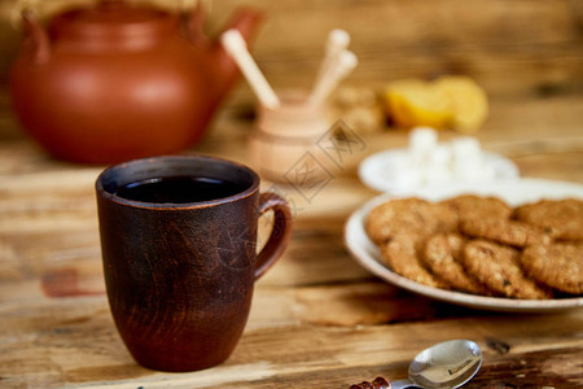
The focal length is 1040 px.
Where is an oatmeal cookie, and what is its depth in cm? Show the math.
Position in the image: (500, 270)
Endpoints: (465, 247), (551, 297)
Apparent span = √((551 - 465)² + (297 - 247)²) = 99 px
Physical span ≈ 5.7 cm
Distance from the camera = focal length × physical span / apparent span = 1040 × 5.7 / 99 = 59.9 cm
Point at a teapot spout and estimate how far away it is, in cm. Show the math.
Position in the image: (224, 58)
Endpoints: (219, 97), (249, 8)
Apparent span = √((249 - 219)² + (97 - 8)²) = 94 px
Physical span ≈ 8.1 cm
Distance from the camera = focal length × physical span / apparent span = 1040 × 8.1 / 94 = 89.6 cm
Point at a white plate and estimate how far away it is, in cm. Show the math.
Position in the image: (389, 162)
Endpoints: (359, 173), (517, 167)
Apparent span = √((517 - 359)² + (173 - 167)²) = 158 px
Physical span ≈ 12.7 cm
Distance from the camera = focal length × physical span / apparent span = 1040 × 12.7 / 158 = 83.6 cm
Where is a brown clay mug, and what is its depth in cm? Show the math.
Position in the image: (184, 254)
Endpoints: (176, 371), (192, 156)
Apparent span = √((192 - 176)² + (371 - 156)²) = 216 px
Physical span ≈ 11.3 cm
Distance from the camera = focal length × physical span / apparent span = 1040 × 11.3 / 216 = 54.4 cm
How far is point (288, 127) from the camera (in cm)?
83.2
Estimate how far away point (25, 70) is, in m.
0.841
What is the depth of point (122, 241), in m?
0.537
